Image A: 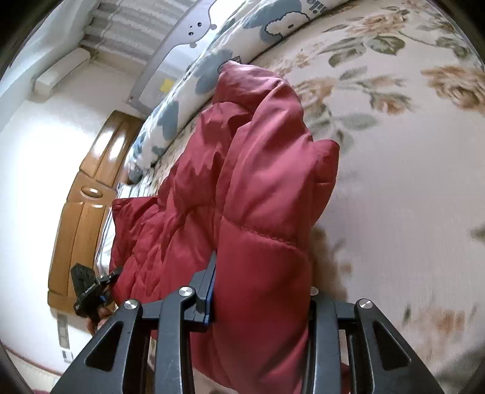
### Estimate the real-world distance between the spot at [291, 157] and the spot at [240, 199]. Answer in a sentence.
It comes to 33 mm.

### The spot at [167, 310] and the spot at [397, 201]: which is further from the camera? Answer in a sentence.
The spot at [397, 201] is further away.

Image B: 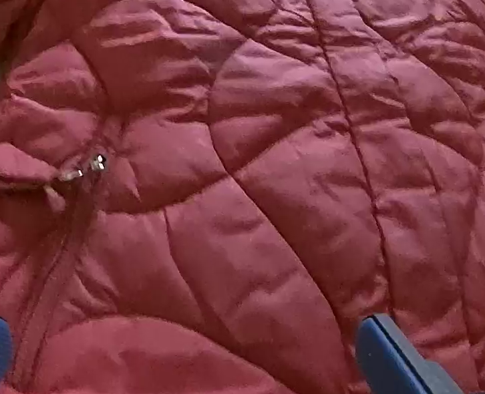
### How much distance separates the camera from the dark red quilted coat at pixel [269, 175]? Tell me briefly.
217 mm.

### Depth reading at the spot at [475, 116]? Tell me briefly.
Looks like 260 mm.

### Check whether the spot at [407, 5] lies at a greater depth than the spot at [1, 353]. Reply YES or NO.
YES

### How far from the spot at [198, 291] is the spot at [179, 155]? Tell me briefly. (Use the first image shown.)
Looks like 731 mm.

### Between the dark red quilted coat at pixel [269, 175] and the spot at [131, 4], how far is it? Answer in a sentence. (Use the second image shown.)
That's roughly 150 mm.

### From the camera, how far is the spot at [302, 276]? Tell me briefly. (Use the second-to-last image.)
About 77 mm.

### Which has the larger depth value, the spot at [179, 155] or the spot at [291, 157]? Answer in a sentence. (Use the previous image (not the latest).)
The spot at [179, 155] is further.

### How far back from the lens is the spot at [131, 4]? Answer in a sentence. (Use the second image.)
I'd say 249 mm.

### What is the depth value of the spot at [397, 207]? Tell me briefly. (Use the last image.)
Looks like 215 mm.

